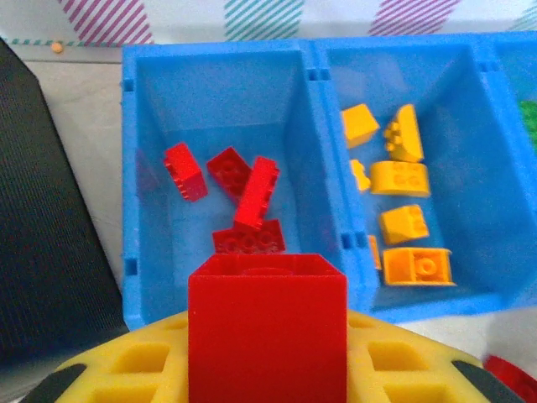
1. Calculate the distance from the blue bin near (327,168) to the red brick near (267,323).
~191 mm
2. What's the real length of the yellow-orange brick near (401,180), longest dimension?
It's about 58 mm long.
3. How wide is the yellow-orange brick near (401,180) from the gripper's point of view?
The yellow-orange brick near (401,180): about 35 mm.
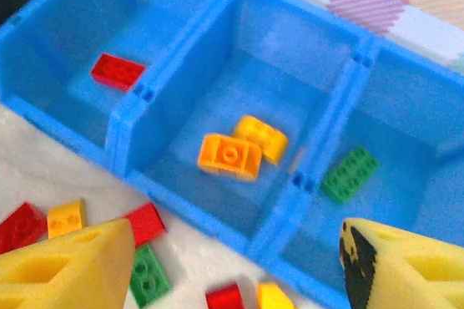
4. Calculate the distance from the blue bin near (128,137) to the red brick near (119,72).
~139 mm
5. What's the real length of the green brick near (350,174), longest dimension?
It's about 68 mm long.
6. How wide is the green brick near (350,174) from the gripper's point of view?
The green brick near (350,174): about 33 mm.
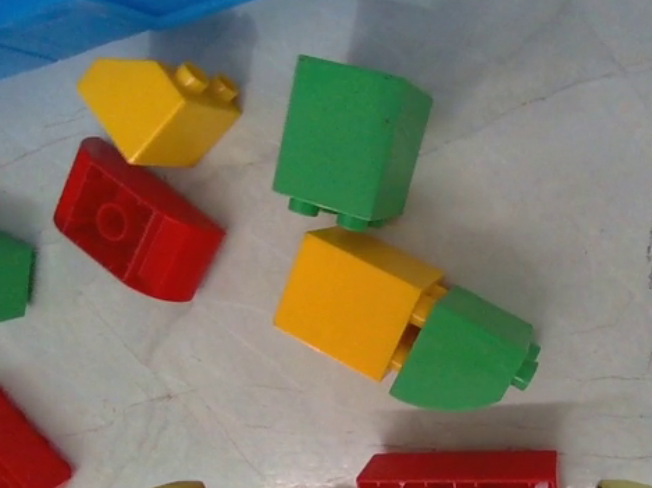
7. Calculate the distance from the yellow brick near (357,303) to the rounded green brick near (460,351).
~32 mm
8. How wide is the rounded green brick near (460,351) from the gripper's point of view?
The rounded green brick near (460,351): about 33 mm.
